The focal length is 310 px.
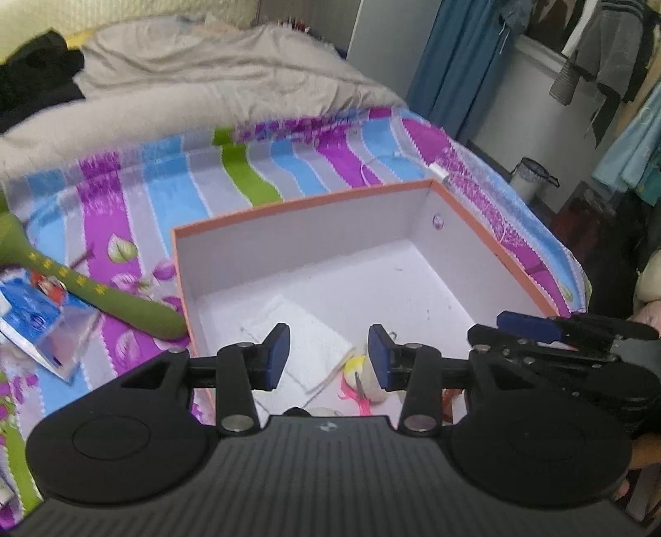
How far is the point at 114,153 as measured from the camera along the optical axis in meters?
0.399

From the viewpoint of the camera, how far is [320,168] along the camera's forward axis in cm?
53.8

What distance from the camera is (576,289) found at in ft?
1.516

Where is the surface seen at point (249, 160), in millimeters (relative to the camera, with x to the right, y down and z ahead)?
(-142, -172, 512)

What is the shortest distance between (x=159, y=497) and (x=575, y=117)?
2235 mm

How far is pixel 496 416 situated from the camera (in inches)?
2.23

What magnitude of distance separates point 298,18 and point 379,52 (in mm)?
570

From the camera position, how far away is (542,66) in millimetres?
1334

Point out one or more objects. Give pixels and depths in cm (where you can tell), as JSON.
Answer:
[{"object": "blue packet", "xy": [32, 313]}, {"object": "white folded cloth", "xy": [298, 343]}, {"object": "green plush stick", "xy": [103, 298], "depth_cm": 28.4}, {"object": "orange-rimmed box", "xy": [305, 200], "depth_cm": 31.5}]

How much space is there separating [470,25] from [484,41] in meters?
0.158

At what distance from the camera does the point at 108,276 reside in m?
0.315

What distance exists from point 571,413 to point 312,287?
1.121 ft

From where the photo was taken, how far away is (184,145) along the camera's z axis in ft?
1.519

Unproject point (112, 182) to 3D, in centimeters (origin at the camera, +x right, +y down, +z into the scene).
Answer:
(-34.7, -12.1, 39.2)

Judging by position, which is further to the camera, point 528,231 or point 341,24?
point 341,24

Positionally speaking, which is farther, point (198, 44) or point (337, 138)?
point (198, 44)

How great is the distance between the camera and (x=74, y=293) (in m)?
0.279

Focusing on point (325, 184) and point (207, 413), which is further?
point (325, 184)
